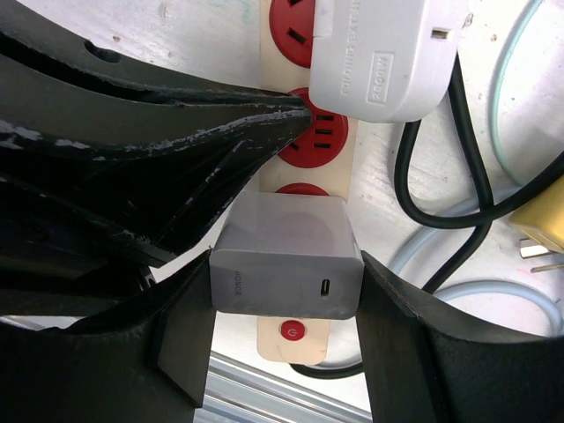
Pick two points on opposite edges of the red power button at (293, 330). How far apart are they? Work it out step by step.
Real span ~ 1.5 cm
Endpoints: (280, 330), (306, 330)
Apparent span = 306 - 280 = 26 px
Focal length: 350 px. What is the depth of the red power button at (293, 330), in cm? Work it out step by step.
Distance = focal length * real span / apparent span = 350 * 1.5 / 26 = 20.2 cm
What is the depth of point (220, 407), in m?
0.302
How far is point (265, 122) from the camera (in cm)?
12.2
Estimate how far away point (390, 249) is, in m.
0.217
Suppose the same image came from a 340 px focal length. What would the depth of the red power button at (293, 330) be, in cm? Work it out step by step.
Distance = focal length * real span / apparent span = 340 * 1.5 / 26 = 19.6 cm
